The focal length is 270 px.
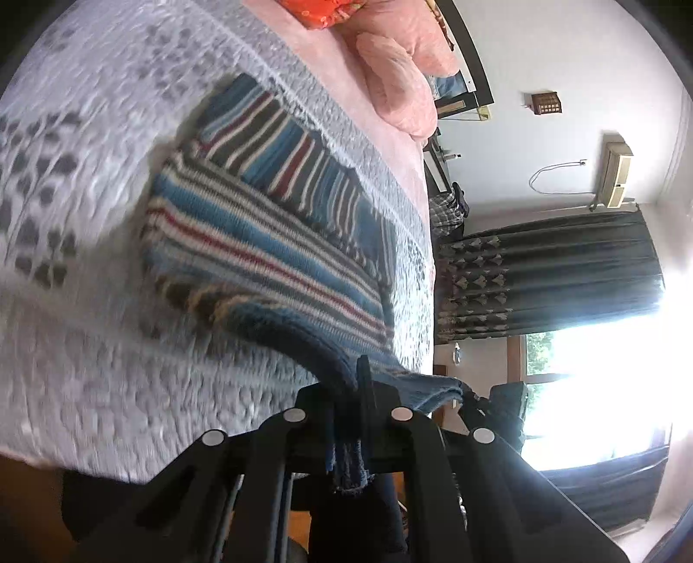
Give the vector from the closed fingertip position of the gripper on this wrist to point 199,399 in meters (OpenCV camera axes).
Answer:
(-0.146, 0.069, 0.089)

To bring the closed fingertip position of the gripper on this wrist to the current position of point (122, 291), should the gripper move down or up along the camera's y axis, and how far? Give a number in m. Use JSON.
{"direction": "up", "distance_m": 0.037}

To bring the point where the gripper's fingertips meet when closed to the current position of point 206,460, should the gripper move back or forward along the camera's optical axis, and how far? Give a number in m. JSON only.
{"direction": "back", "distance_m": 0.071}

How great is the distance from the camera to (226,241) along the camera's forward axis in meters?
0.27

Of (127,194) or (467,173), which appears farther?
(467,173)

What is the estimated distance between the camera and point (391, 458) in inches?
2.67

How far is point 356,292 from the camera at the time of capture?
0.49 meters

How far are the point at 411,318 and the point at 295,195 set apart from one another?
516mm

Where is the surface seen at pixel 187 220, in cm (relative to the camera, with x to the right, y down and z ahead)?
(-15.9, -7.4, 22.5)

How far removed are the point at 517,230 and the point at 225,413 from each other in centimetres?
298.8

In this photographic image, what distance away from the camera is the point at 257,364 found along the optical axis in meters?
0.29

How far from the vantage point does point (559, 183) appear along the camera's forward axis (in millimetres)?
1882

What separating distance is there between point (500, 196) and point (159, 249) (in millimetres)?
2935

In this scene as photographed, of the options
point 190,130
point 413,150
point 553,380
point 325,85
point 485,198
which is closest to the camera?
point 190,130

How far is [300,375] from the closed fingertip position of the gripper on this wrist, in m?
0.23

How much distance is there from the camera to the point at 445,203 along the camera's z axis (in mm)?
2170

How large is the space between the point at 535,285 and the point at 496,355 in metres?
0.78

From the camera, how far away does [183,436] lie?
0.629 feet

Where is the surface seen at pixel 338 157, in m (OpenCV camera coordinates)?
(-0.016, -0.291, 0.514)

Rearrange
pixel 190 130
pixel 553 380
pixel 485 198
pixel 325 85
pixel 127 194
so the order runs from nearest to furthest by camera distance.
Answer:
pixel 127 194
pixel 190 130
pixel 325 85
pixel 553 380
pixel 485 198

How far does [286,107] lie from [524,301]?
2538 millimetres

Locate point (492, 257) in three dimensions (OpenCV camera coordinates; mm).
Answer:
(1523, -379, 2453)

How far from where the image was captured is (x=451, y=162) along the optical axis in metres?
2.03

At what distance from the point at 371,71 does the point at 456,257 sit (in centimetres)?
231.1

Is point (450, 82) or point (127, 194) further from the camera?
point (450, 82)

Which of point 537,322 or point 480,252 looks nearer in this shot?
point 537,322

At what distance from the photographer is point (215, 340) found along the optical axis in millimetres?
249
